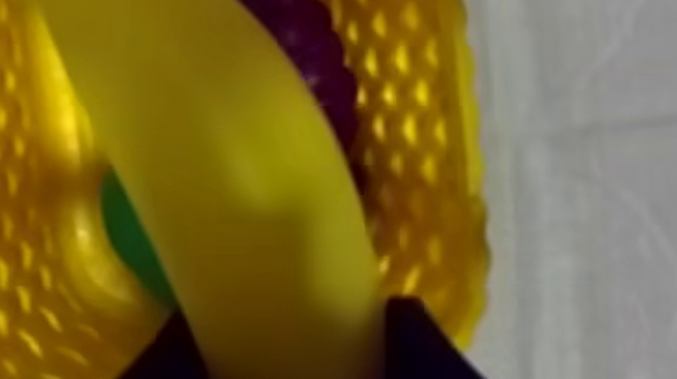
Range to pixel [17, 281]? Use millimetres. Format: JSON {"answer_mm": 240}
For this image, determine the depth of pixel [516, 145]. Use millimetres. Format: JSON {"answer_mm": 341}
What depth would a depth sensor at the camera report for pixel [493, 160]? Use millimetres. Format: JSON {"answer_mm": 340}
